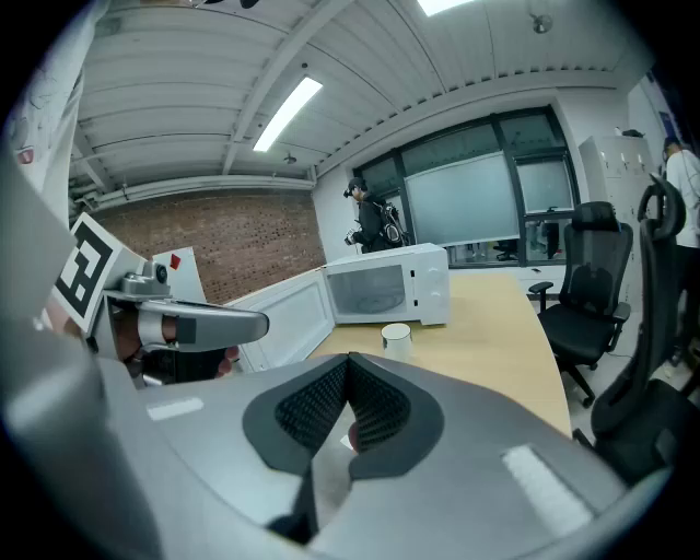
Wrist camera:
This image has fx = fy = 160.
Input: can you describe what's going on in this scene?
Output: a gripper is held in front of a wooden-topped table with a white microwave, its door open, and a small light-coloured cup. behind it there's a room with a brick wall, a big window and black office chairs. a person in dark clothes wearing gear on their head and back stands beyond the table, and someone in a white top is at the right edge.
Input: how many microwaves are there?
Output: just one
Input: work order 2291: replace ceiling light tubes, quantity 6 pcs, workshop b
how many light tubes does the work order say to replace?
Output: it says to replace 6 pcs.
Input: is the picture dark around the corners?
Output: yeah, the corners fade to black around the round fisheye view.
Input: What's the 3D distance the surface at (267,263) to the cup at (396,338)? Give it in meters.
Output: 2.78
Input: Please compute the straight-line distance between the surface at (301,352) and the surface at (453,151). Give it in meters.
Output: 2.62
